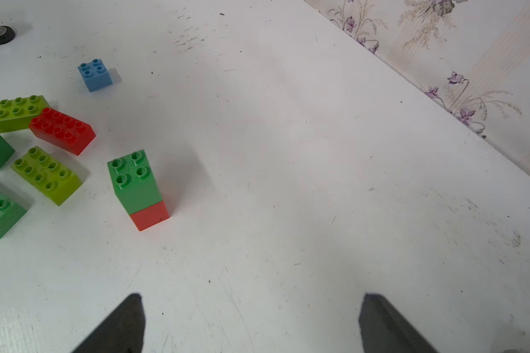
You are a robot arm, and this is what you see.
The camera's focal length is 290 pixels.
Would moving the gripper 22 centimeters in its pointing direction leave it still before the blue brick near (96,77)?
yes

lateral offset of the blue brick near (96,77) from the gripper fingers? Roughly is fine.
0.21 meters left

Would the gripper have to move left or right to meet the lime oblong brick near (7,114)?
left

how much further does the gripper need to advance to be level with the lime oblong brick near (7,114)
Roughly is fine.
0.26 meters

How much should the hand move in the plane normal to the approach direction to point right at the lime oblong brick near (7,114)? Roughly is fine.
0.29 meters left; 0.03 meters down

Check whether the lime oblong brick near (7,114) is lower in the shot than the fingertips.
no

